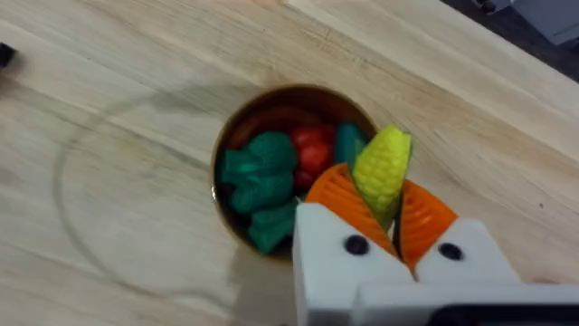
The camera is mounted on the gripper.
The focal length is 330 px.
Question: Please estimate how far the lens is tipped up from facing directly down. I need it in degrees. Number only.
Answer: 11

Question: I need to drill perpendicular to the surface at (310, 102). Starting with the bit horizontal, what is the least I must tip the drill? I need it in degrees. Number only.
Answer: 17

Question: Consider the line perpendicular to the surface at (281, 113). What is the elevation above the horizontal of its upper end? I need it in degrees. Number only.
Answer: 64

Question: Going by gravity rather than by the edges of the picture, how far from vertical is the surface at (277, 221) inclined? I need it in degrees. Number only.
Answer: 61

